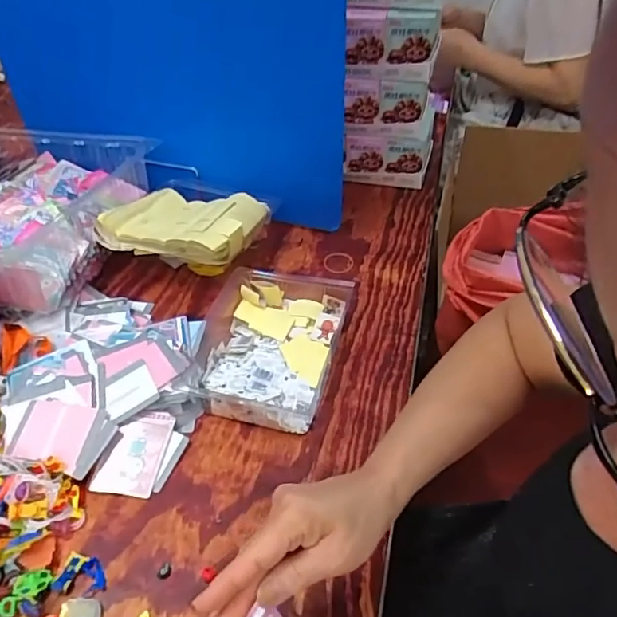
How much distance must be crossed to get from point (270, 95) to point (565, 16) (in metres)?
0.549

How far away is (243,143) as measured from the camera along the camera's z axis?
118.2 centimetres

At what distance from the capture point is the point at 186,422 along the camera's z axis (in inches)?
23.19

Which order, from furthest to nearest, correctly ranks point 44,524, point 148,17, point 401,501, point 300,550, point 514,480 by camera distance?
1. point 148,17
2. point 514,480
3. point 44,524
4. point 401,501
5. point 300,550

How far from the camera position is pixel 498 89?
114.8 centimetres

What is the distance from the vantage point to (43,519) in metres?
0.494

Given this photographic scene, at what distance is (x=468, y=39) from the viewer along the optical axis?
3.662 feet

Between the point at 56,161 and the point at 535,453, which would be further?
the point at 56,161

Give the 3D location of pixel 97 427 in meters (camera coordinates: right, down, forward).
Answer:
(-0.223, 0.126, 0.553)

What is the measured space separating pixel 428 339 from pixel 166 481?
0.387 metres

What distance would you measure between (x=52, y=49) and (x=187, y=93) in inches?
9.73

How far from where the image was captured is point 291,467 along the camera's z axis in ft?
1.774

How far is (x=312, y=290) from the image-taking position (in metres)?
0.678

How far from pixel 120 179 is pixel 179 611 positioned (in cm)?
64.3

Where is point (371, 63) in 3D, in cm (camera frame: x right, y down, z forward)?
(9.3, -36.0, 76.5)

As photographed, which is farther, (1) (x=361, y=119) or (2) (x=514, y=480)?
(1) (x=361, y=119)

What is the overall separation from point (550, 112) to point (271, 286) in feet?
2.657

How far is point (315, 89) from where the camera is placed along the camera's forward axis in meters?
1.045

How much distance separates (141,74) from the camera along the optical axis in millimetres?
962

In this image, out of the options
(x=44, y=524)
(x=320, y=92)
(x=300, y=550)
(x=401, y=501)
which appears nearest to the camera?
(x=300, y=550)

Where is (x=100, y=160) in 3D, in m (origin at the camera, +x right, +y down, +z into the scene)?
(-0.351, -0.250, 0.875)

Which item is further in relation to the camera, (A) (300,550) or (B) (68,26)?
(B) (68,26)

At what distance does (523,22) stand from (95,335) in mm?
949
